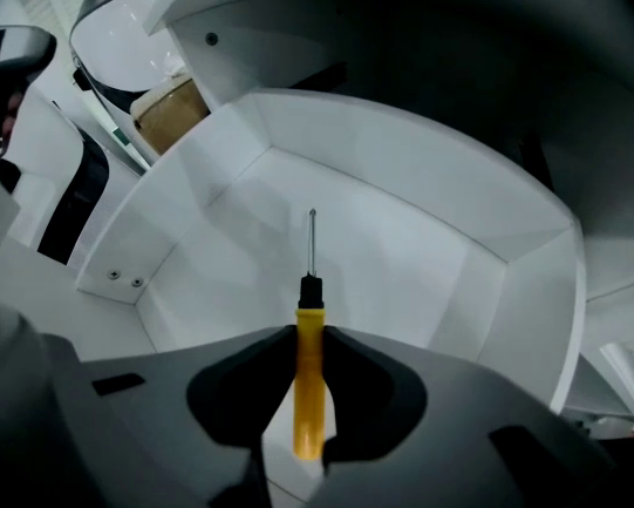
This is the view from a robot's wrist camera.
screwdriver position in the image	x=307, y=374
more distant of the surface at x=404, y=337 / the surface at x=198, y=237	the surface at x=198, y=237
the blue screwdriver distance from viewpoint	not in the image
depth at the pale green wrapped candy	no pale green wrapped candy in view
